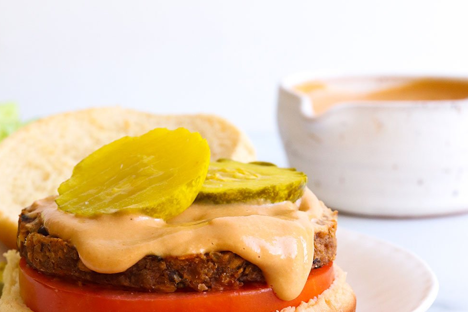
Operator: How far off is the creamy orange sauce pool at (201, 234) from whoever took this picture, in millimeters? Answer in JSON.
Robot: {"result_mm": 326}
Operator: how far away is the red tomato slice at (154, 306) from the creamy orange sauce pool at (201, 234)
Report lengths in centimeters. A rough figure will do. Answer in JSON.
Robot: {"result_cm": 2}
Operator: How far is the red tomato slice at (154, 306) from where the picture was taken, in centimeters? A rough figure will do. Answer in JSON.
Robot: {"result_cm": 33}
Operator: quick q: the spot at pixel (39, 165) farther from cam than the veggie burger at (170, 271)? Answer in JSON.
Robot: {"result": true}
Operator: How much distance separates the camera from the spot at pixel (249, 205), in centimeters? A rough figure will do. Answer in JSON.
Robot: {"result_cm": 34}
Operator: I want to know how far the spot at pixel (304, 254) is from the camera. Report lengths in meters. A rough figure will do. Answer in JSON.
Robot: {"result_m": 0.33}
